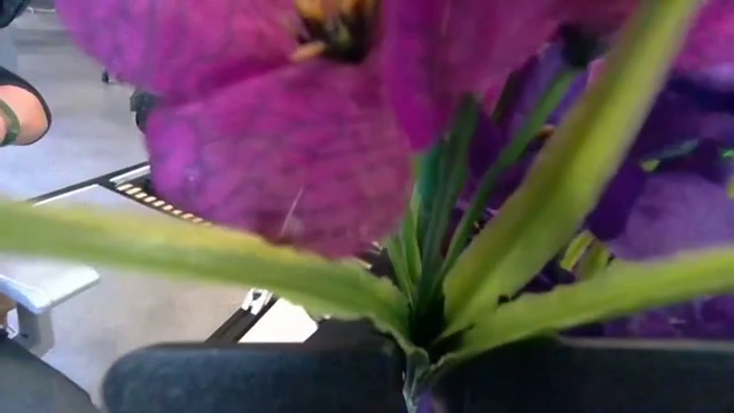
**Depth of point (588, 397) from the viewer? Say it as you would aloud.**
thirty-five millimetres

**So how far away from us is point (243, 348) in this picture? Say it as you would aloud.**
thirty-five millimetres

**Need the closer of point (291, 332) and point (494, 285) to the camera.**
point (494, 285)

